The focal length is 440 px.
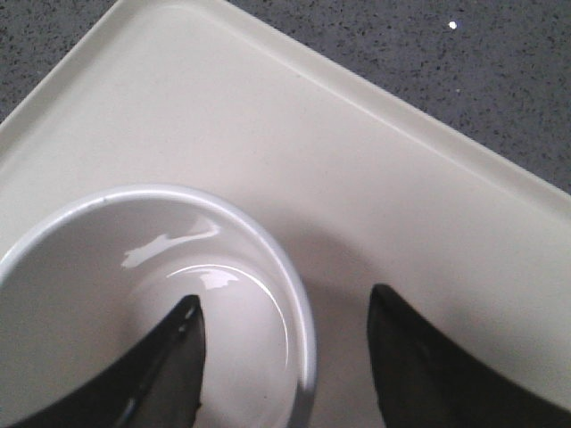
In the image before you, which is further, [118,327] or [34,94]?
[34,94]

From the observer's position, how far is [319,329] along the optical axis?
197mm

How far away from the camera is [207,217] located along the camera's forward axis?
0.436 feet

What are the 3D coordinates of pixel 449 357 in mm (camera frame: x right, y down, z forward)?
(30, 27, 79)

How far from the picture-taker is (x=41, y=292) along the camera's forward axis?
0.428 ft

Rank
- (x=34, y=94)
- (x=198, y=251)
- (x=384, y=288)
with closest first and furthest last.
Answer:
(x=384, y=288), (x=198, y=251), (x=34, y=94)

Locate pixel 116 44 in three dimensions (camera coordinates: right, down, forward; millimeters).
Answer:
(-92, -88, 244)

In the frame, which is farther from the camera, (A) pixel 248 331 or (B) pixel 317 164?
(B) pixel 317 164

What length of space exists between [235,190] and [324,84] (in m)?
0.073

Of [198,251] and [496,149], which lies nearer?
[198,251]

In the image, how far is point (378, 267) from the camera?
20.4cm

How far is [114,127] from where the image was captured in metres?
0.232

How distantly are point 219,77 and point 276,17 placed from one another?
1.96 inches

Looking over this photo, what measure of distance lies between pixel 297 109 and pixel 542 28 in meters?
0.140

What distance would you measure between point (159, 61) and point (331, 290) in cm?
15.4

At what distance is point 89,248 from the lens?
0.135 metres

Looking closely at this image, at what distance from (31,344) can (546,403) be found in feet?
0.439

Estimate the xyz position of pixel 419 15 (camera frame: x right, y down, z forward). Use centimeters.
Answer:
(7.6, -10.4, 24.5)

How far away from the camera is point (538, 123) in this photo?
222 millimetres

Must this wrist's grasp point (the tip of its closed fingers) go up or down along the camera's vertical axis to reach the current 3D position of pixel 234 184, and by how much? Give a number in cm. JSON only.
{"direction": "up", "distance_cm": 4.2}

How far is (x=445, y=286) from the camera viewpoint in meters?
0.200

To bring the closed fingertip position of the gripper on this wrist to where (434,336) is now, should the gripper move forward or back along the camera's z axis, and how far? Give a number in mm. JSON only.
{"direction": "back", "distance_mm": 30}

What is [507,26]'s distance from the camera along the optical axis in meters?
0.240

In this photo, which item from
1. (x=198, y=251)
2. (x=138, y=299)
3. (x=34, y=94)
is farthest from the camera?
(x=34, y=94)

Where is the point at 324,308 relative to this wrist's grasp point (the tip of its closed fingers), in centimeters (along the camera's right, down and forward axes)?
(1.6, 1.5, 8.3)

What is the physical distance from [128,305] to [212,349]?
1.65 inches

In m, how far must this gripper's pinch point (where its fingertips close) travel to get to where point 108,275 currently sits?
0.076
